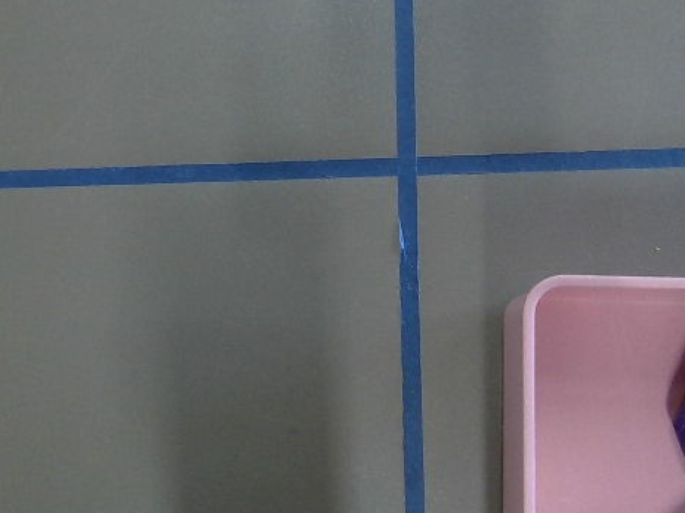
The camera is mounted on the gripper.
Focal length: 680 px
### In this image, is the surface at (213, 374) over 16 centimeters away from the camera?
Yes.

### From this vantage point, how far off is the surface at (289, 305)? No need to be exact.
37 centimeters.

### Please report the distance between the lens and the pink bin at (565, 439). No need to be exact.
35 centimeters.

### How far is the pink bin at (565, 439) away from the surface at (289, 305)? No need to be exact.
16 centimeters.

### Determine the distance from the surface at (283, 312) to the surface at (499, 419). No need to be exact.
13 centimeters.

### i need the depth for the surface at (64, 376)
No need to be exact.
38 centimeters.

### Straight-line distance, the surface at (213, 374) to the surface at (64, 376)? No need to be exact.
8 centimeters.

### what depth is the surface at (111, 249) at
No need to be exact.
38 centimeters.

